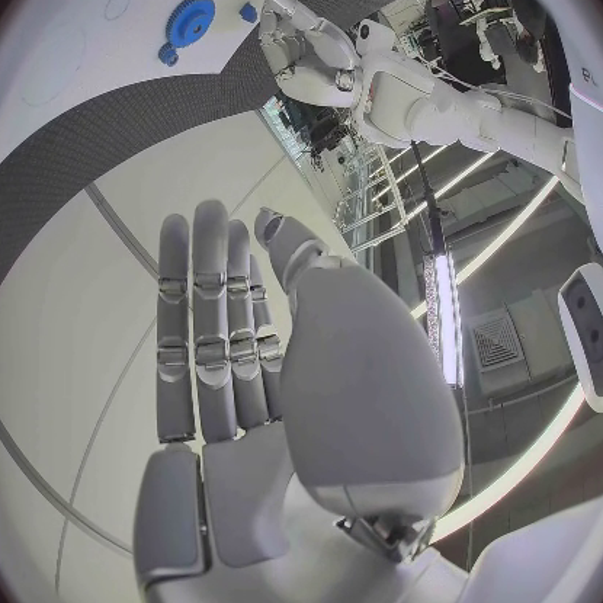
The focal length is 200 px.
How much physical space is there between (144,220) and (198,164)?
408 mm

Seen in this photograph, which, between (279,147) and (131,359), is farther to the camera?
(279,147)

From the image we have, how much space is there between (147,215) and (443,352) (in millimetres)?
1376

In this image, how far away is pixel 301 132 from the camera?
1793mm

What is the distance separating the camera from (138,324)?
0.840 m

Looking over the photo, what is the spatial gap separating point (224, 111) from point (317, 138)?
5.696 feet

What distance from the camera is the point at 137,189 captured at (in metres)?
0.768

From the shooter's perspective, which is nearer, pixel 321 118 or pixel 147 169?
pixel 147 169

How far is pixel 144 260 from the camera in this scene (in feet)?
2.674

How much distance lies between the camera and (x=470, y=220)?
2.658 metres

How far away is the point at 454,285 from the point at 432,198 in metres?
0.288

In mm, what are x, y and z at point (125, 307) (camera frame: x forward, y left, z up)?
(786, 913, -21)

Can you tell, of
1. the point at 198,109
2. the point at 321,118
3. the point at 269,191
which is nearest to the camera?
the point at 198,109

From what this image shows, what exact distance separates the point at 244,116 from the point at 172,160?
21.74 inches

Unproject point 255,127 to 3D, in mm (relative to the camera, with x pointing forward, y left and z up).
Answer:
(1159, 327, 978)

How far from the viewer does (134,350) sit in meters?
0.820

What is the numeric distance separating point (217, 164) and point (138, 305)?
31.39 inches

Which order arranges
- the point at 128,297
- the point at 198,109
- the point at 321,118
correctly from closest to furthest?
the point at 198,109 → the point at 128,297 → the point at 321,118

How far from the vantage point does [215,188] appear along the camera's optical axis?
105.6 cm

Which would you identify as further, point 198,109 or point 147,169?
point 147,169

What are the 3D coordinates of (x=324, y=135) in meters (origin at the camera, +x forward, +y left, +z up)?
(1.774, -0.238, 1.380)

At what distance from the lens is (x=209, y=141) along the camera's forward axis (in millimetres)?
995

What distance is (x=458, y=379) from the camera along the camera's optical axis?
437mm
